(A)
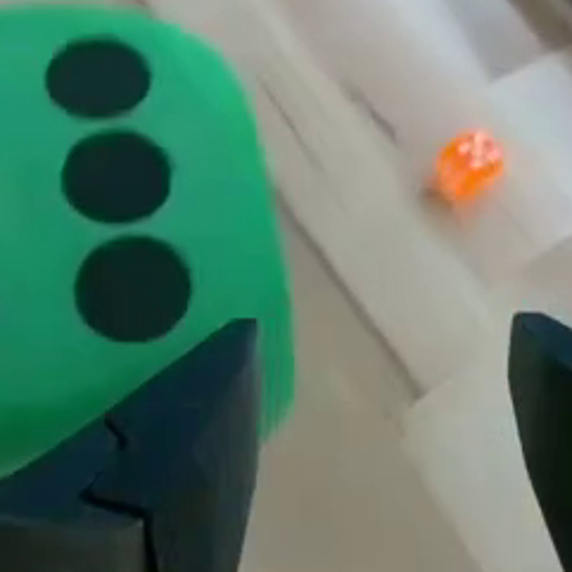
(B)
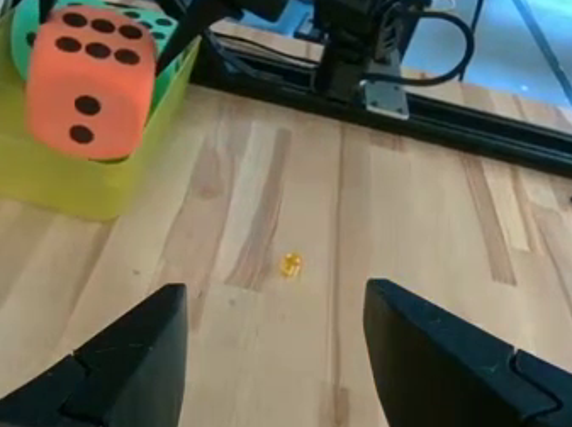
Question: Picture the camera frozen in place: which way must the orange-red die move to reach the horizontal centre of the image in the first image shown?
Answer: Left.

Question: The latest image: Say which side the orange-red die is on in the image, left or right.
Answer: Left.

